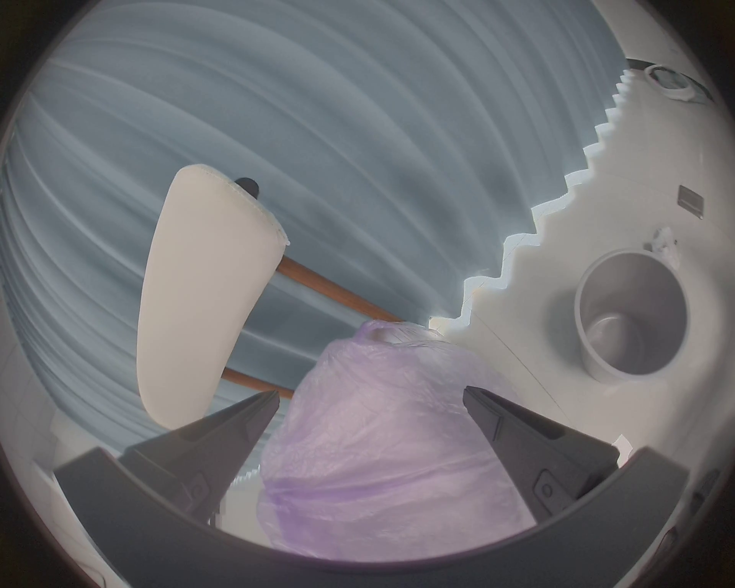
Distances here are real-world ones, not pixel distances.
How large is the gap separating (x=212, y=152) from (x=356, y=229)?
1.050 feet

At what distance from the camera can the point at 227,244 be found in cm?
15.6

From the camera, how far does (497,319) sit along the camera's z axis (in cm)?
55.0

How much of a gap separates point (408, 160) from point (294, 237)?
294 millimetres

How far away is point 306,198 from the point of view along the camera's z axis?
345 millimetres

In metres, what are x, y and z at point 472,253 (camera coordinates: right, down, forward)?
(0.290, -0.112, 0.505)

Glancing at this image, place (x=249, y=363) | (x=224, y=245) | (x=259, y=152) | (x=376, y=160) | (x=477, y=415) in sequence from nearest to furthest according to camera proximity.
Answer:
(x=477, y=415)
(x=224, y=245)
(x=259, y=152)
(x=376, y=160)
(x=249, y=363)

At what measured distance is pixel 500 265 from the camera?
0.554 meters

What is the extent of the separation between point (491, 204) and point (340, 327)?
571 millimetres

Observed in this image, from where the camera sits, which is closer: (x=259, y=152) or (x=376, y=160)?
(x=259, y=152)

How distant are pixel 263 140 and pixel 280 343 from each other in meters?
0.456

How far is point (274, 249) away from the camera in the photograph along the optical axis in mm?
179

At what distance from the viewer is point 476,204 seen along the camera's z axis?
18.40 inches

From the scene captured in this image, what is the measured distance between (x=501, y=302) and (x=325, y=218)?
576 mm

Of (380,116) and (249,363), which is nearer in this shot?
(380,116)

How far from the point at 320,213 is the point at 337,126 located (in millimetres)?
189

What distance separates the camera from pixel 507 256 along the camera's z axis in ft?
2.014

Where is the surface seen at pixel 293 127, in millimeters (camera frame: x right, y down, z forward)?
(-151, -341, 315)

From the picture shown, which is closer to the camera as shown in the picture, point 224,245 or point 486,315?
point 224,245

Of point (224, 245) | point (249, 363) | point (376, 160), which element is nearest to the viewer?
point (224, 245)

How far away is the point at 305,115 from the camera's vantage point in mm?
314

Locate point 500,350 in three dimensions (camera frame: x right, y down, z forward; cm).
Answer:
(38.4, 16.1, 49.9)

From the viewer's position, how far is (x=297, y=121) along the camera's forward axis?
32.1 centimetres
